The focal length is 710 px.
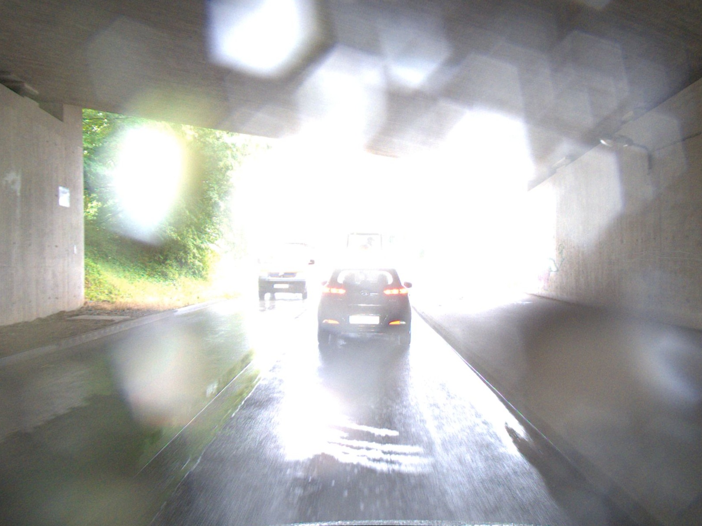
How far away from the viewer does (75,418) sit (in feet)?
22.9

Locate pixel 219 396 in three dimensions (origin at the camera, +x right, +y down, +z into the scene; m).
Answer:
(-1.47, 1.43, 7.99)

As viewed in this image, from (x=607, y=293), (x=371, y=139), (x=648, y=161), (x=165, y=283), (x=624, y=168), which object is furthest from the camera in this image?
(x=165, y=283)

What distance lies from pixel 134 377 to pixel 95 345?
372cm

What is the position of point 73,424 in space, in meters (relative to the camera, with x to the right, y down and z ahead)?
(-2.63, 1.45, 6.81)

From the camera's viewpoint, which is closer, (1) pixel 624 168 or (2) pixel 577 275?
(1) pixel 624 168

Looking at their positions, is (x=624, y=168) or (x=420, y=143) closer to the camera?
(x=624, y=168)

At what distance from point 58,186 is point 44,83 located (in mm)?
2499

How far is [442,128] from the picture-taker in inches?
774

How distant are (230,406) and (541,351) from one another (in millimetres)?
5572

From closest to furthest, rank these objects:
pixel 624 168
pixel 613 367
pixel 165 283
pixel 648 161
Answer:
pixel 613 367
pixel 648 161
pixel 624 168
pixel 165 283

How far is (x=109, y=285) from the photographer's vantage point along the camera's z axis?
23102mm

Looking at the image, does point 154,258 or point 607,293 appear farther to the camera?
point 154,258

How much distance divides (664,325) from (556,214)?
386 inches

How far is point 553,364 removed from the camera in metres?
9.55

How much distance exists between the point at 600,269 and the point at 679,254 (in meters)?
4.83

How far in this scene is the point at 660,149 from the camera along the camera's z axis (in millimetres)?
15304

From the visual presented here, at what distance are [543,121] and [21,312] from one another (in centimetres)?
1342

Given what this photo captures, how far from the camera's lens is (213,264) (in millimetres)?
32325

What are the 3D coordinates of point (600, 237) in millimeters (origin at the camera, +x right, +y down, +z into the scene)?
(6873, -664, 19251)

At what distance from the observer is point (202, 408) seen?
7344mm

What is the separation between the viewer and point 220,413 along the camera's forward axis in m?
7.19

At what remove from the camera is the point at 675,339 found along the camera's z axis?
465 inches
